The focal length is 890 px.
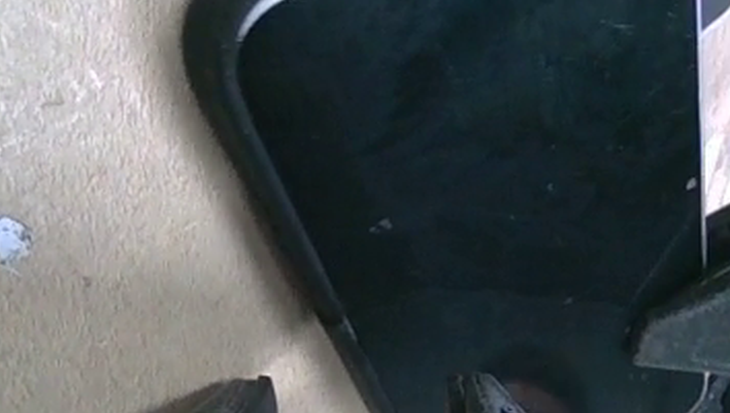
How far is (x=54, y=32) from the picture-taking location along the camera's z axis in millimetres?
108

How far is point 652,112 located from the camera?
15.0 cm

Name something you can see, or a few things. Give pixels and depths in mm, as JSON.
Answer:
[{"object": "matte black phone case", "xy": [231, 9], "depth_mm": 114}]

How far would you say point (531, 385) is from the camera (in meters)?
0.176

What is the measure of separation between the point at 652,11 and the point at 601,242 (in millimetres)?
45

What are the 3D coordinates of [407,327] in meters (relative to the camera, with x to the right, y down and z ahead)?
(0.008, 0.021, 0.154)

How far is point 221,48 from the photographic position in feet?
0.378

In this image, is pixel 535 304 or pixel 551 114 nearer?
pixel 551 114

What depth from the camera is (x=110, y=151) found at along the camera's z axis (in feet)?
0.387

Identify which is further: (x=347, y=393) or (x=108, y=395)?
(x=347, y=393)

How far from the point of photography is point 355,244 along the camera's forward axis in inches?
5.49

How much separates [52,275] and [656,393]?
5.34 inches

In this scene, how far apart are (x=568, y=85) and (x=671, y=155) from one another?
0.029 m

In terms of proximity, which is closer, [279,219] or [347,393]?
[279,219]

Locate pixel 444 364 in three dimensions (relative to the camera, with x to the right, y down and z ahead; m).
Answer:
(0.015, 0.029, 0.163)

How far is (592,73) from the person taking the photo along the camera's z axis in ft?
0.463

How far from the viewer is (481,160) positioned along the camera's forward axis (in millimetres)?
142
